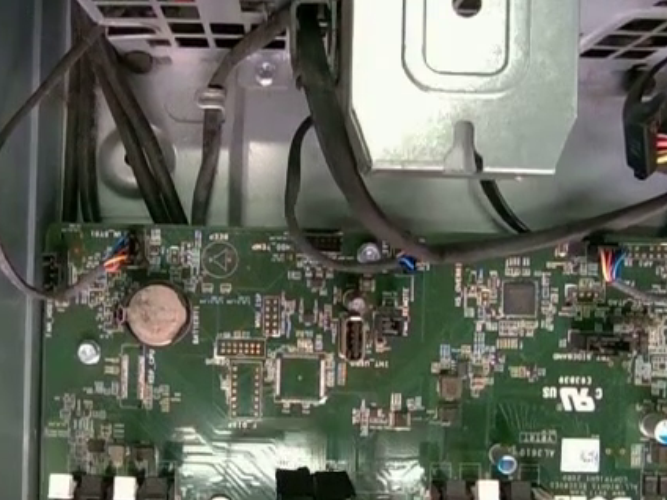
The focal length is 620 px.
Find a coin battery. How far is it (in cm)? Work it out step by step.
Pixel: (158, 316)
Endpoints: (134, 292), (178, 336)
Apparent size = sqrt((178 - 134)^2 + (336 - 292)^2) = 62 px
True size ≈ 2.1 cm
Distance = focal length * true size / apparent size = 620 * 2.1 / 62 = 21.0 cm
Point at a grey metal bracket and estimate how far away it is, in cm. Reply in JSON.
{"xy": [464, 25], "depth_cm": 13.0}
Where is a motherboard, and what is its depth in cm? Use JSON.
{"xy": [401, 371], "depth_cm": 21.2}
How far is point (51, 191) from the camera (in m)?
0.217
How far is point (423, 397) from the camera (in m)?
0.212
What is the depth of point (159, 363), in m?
0.213
